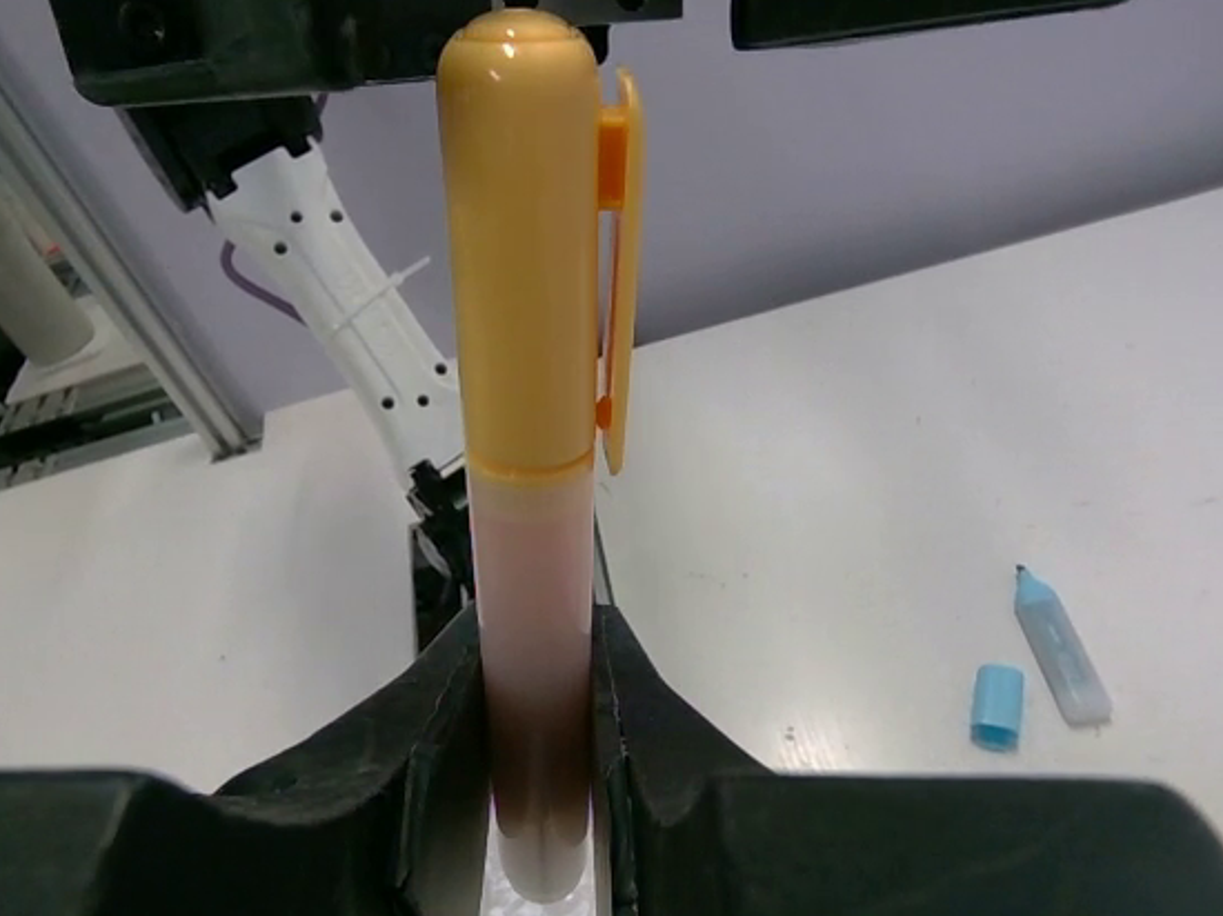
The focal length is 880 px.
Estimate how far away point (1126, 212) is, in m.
0.800
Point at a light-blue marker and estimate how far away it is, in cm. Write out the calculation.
Pixel: (1059, 652)
Endpoints: (1016, 569), (1094, 724)
Apparent span = √((1094 − 1016)² + (724 − 569)²) = 174 px
Real span ≈ 10.2 cm
Depth = focal length × real span ÷ apparent span = 880 × 10.2 ÷ 174 = 51.6 cm
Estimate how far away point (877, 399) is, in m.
0.661
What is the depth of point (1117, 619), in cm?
50.0
